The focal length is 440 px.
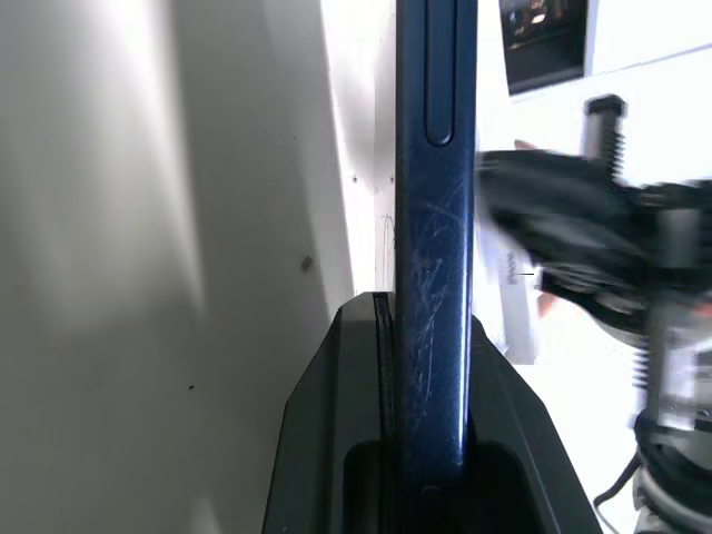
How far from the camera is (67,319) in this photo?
6.9 centimetres

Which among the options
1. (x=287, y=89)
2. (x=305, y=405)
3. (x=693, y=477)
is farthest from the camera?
(x=693, y=477)

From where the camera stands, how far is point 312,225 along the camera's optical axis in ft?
0.414

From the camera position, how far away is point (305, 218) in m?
0.124

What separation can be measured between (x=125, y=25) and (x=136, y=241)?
0.134ft

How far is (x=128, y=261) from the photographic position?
77 millimetres

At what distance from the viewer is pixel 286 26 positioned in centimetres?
12.7

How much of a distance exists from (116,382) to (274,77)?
8.7 cm

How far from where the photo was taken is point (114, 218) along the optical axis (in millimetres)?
76

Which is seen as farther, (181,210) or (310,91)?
(310,91)

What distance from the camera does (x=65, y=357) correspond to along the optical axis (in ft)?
0.224

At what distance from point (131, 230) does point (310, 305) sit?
2.07 inches

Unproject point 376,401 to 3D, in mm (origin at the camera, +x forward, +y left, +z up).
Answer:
(65, -3, -19)

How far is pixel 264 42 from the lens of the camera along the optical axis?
0.382 ft

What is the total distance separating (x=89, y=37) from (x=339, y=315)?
6.6 centimetres

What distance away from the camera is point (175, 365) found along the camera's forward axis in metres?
0.082

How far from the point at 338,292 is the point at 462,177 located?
0.080 meters

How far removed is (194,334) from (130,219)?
0.081ft

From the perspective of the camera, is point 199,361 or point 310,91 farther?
point 310,91

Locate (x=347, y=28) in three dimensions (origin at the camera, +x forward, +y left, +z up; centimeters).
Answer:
(16.1, 0.3, 9.0)

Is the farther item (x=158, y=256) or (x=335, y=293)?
(x=335, y=293)

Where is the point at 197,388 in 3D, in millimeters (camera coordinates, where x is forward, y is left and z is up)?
(84, 31, -23)

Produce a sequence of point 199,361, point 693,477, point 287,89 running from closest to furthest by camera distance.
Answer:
point 199,361 → point 287,89 → point 693,477
